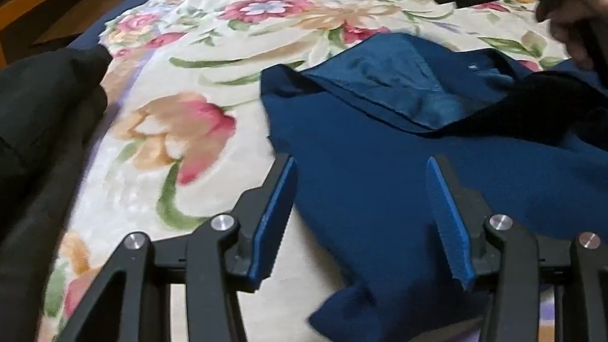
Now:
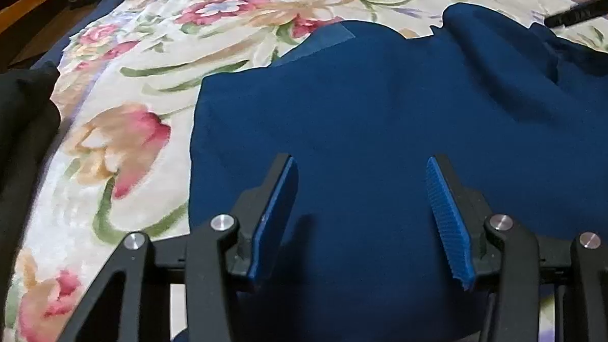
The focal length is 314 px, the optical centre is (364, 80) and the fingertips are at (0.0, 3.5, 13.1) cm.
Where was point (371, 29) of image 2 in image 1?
[417, 41]
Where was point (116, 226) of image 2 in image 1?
[184, 212]
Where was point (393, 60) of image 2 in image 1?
[436, 72]
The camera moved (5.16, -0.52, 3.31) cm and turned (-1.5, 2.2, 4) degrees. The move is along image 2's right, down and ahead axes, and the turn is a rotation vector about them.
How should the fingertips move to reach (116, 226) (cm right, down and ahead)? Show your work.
In image 1: (184, 212)
Lens distortion: too large to triangulate
Depth ~ 16.6 cm
Right of the camera ~ -19.2 cm
Down from the camera ~ 11.3 cm
From the fingertips = (right, down, depth) - fingertips = (-19.2, 11.3, 16.6) - (0.0, 3.5, 13.1) = (-19.2, 7.8, 3.5) cm
Would the fingertips close on that exact spot? no
